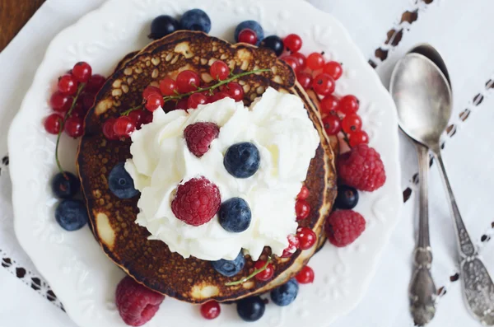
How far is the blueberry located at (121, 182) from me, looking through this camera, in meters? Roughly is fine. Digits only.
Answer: 0.30
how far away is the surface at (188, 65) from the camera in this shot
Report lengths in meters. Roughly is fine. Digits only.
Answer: 0.31
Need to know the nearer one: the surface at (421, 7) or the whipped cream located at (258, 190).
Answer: whipped cream located at (258, 190)
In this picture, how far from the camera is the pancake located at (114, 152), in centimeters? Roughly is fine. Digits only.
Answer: 31
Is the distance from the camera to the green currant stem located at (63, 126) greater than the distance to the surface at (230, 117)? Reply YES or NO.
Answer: YES
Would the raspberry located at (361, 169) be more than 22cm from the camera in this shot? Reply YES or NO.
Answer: YES
